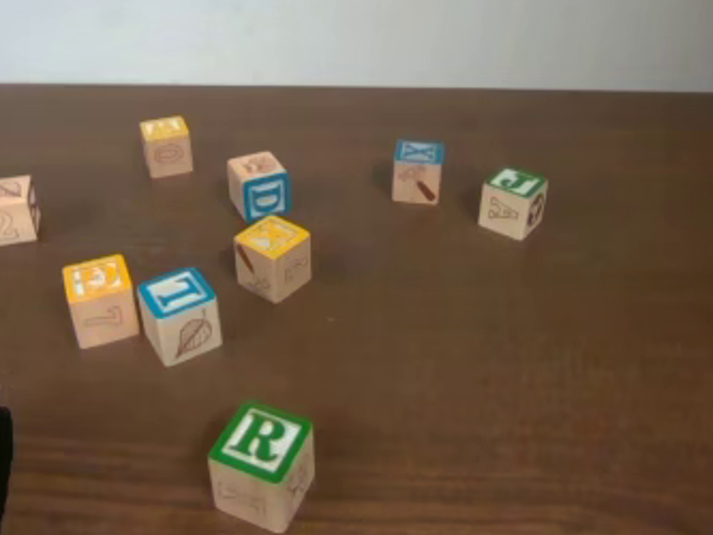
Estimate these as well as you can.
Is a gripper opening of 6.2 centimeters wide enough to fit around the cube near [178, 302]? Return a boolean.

true

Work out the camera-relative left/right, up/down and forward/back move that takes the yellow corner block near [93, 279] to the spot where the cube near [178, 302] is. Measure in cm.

right by 4.5, down by 0.9, back by 1.4

